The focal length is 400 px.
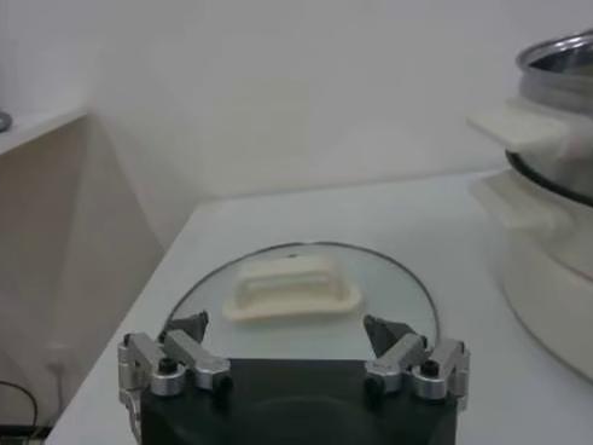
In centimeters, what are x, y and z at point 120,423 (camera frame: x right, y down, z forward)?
(-15.5, 17.6, 33.6)

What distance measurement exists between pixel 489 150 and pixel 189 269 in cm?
49.8

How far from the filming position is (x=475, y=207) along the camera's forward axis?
560 mm

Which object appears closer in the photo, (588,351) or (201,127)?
(588,351)

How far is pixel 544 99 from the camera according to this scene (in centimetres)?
26.8

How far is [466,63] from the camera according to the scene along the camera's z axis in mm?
598

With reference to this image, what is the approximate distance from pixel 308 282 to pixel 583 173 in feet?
0.724

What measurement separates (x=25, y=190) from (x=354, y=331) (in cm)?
72.3

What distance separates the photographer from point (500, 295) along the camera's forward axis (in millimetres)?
402

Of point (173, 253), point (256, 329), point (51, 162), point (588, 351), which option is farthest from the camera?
point (51, 162)

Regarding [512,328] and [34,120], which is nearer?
[512,328]

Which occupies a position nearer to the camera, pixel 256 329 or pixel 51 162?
pixel 256 329

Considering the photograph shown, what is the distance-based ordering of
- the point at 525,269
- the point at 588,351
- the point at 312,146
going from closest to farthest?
the point at 588,351
the point at 525,269
the point at 312,146

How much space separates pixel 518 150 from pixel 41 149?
0.780 meters

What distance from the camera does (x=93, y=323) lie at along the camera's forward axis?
0.896 meters

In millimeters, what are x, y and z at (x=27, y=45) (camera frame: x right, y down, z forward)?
(-457, -300, 642)

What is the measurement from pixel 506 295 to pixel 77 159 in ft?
2.369

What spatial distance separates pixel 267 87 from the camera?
25.13 inches

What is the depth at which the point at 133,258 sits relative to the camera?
0.806 m

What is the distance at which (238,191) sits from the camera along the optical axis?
0.718 metres

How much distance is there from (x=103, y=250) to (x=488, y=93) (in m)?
0.761

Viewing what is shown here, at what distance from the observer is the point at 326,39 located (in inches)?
23.65

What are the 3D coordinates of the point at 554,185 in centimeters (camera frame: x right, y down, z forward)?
(17.4, -2.5, 27.7)
